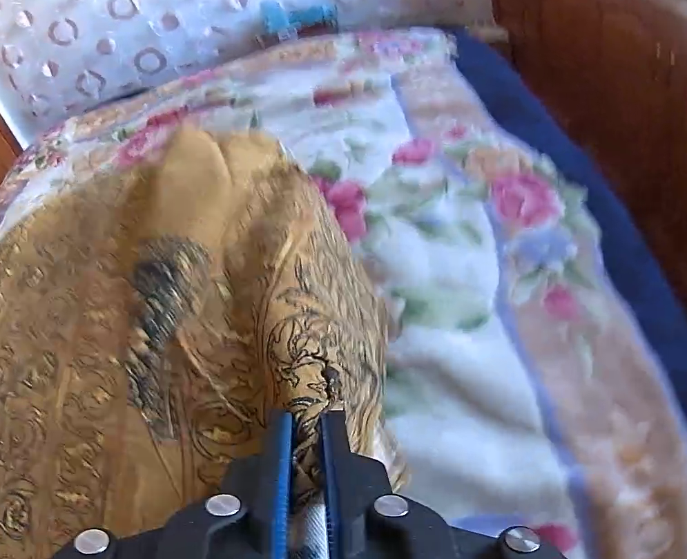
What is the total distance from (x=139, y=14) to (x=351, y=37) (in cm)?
100.5

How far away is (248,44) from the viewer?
159.2 cm

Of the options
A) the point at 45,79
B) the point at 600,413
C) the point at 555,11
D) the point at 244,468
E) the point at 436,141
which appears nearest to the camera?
the point at 244,468

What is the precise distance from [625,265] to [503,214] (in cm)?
19.4

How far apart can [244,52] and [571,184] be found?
59.80 inches

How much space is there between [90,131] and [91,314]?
1.147 metres

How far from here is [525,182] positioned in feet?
2.025

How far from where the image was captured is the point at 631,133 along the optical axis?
0.923 metres

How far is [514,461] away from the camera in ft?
1.229

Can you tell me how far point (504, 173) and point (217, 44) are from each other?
4.828 ft

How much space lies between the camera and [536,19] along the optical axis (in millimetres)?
1175

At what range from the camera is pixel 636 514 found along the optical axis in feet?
0.976

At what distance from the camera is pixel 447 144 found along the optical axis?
2.293 ft

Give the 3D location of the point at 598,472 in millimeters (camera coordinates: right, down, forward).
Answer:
(262, 184, 338)

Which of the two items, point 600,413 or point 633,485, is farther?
point 600,413

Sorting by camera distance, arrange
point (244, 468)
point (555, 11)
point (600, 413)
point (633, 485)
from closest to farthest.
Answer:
point (244, 468) < point (633, 485) < point (600, 413) < point (555, 11)

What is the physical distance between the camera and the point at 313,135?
2.501 ft

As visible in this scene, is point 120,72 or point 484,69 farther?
point 120,72

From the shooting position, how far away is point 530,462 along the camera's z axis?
1.212 ft

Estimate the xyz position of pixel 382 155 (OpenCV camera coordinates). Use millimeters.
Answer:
(68, -208, 697)

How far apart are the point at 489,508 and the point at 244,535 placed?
36.1cm

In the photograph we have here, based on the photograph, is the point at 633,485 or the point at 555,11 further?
the point at 555,11

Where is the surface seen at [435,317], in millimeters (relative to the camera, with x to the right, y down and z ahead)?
(110, 44, 502)
